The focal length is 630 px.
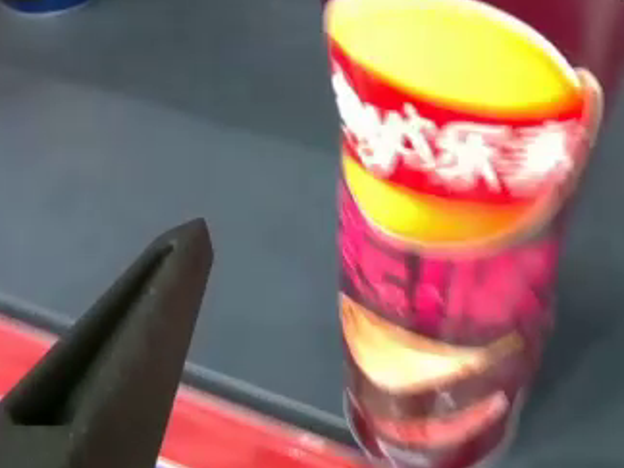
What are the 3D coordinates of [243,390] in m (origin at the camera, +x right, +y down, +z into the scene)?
(-0.025, 0.059, 0.241)

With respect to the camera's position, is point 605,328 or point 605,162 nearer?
point 605,328

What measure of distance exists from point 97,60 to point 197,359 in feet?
0.717

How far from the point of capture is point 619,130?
0.330 m

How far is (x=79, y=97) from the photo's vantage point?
37.2 centimetres

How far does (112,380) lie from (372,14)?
0.211 ft

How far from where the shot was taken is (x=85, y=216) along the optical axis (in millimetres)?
309

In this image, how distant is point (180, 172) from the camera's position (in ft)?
1.073

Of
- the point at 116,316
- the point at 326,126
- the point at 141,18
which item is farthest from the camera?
the point at 141,18

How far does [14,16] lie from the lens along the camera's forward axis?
1.410 ft

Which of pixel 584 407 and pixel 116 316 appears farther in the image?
pixel 584 407

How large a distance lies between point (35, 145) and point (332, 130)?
150mm

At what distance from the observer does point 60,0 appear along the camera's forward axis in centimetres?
42.6

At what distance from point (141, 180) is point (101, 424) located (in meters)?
0.251

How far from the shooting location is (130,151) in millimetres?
339

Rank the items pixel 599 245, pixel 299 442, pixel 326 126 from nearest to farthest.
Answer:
pixel 299 442 → pixel 599 245 → pixel 326 126

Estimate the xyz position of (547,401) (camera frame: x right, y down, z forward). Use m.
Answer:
(0.089, 0.064, 0.228)

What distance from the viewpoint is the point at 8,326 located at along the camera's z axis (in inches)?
10.70

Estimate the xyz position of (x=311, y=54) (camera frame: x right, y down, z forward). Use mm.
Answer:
(1, -107, 391)

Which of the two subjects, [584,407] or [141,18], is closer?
[584,407]

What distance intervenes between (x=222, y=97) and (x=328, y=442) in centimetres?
21.3

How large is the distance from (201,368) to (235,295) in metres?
0.036

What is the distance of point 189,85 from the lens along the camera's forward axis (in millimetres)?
375
